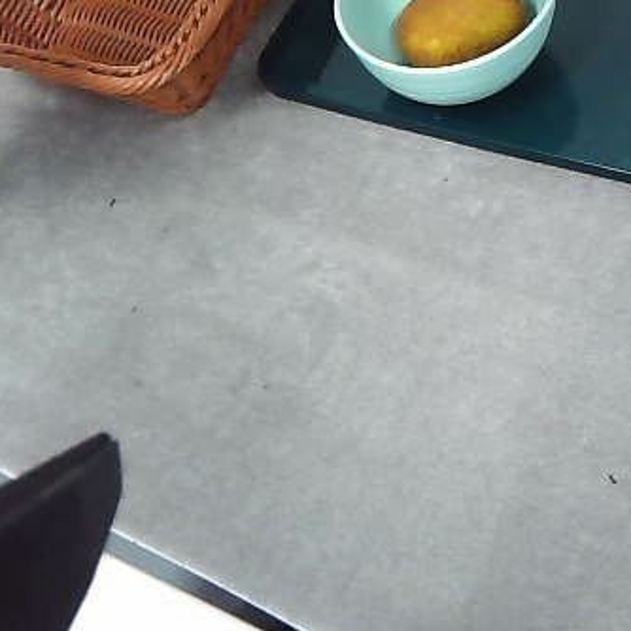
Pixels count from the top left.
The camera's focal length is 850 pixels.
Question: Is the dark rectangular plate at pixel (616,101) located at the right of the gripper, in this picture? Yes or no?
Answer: yes

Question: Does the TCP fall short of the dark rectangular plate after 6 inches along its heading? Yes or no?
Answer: yes

